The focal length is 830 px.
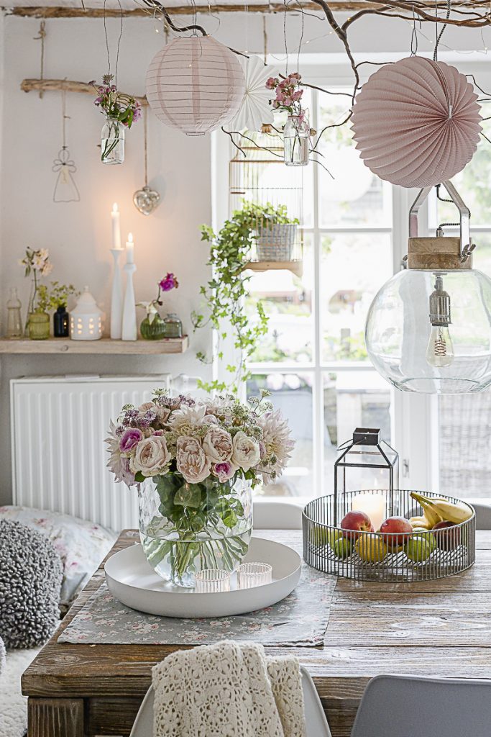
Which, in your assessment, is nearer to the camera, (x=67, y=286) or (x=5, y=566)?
(x=5, y=566)

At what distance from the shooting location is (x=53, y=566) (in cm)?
257

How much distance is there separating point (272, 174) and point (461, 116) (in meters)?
1.95

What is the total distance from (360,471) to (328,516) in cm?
136

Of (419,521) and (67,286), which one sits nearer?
(419,521)

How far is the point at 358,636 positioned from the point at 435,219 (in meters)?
2.24

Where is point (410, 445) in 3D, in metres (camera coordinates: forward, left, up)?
(3.41, -0.68, -0.32)

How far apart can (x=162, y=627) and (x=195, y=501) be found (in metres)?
0.25

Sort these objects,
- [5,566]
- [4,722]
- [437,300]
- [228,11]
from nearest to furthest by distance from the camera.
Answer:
[437,300] → [4,722] → [5,566] → [228,11]

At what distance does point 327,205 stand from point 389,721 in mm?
2442

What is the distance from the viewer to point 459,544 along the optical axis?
191cm

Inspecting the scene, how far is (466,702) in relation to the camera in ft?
4.06

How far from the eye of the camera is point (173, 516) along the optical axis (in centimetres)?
171

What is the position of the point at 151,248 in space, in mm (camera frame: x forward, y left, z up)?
(3227, 367, 466)

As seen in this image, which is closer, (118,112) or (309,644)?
(309,644)

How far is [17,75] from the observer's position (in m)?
3.19

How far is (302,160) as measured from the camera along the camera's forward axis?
2027 millimetres

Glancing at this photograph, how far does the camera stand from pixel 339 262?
3418mm

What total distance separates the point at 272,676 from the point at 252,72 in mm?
1903

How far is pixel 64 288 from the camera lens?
3.20 m

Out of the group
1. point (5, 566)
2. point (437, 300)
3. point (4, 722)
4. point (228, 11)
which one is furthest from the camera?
point (228, 11)

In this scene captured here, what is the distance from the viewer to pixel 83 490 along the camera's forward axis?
316 centimetres

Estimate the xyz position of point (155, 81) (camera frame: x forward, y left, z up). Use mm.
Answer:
(1703, 185, 589)
